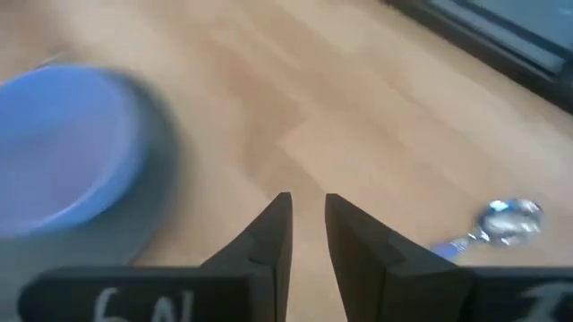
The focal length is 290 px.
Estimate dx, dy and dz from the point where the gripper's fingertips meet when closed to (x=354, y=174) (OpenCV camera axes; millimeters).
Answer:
(55, -4, 180)

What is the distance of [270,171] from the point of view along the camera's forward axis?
0.297 meters

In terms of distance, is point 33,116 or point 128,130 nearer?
point 128,130

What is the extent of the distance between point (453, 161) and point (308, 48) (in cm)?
20.9

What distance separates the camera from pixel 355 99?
0.325 m

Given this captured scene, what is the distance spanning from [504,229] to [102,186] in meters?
0.339

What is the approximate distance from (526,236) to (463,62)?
0.197 m

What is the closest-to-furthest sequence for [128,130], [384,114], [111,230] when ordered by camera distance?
1. [128,130]
2. [111,230]
3. [384,114]

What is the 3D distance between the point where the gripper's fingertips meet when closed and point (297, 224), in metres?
0.169

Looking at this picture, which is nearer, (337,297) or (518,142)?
(337,297)

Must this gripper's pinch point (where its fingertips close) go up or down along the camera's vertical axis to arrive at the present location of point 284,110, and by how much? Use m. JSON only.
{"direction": "up", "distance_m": 0.074}

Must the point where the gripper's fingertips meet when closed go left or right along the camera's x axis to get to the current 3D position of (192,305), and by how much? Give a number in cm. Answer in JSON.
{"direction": "left", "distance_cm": 2.2}

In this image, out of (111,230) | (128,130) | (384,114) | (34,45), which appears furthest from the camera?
(34,45)

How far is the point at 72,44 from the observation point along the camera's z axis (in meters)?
0.391

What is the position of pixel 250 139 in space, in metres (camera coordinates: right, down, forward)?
(-0.040, -0.023, 0.314)

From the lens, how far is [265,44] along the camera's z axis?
0.369 m

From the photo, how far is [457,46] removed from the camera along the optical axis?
345 mm

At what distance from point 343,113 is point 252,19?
0.616ft

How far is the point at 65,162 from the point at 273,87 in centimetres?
23.3

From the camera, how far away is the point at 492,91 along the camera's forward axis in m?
0.315

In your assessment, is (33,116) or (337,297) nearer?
(337,297)

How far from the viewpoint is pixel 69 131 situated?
307 mm

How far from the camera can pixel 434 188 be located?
0.276 meters

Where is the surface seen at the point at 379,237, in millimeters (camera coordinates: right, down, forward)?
(22, 19, 71)

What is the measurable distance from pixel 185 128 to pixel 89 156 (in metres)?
0.101

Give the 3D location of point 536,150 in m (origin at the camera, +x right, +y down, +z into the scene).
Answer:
(0.244, -0.009, 0.283)

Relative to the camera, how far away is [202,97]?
0.339 m
